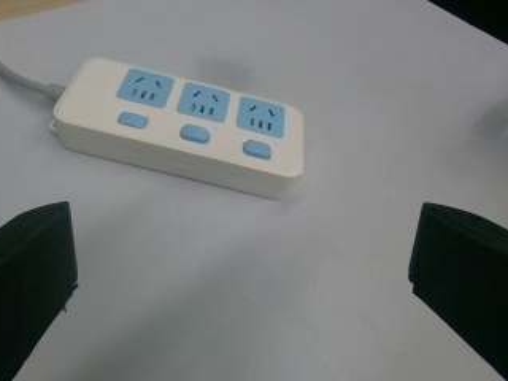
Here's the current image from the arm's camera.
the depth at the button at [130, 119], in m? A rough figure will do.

about 0.22 metres

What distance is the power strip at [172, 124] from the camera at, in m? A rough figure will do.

about 0.23 metres

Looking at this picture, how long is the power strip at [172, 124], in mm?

about 164 millimetres

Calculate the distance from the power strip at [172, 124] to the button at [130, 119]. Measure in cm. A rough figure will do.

about 3 centimetres

